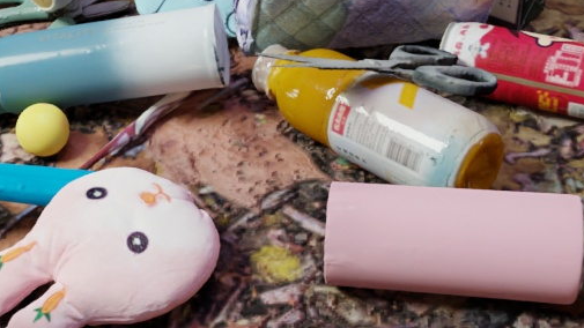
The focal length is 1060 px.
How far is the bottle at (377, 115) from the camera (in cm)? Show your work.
Opposite edges: (253, 66), (496, 175)
Physical span parallel to the image plane ≈ 18.7 cm
Span in pixels = sqrt((496 - 253)^2 + (175 - 66)^2) = 266 px
Distance = focal length * physical span / span in pixels = 1060 * 18.7 / 266 = 74.5 cm
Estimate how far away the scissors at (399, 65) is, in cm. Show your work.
Opposite edges: (266, 48), (496, 85)
Physical span parallel to the image plane ≈ 15.6 cm
Span in pixels = sqrt((496 - 266)^2 + (85 - 48)^2) = 233 px
Distance = focal length * physical span / span in pixels = 1060 * 15.6 / 233 = 71.0 cm
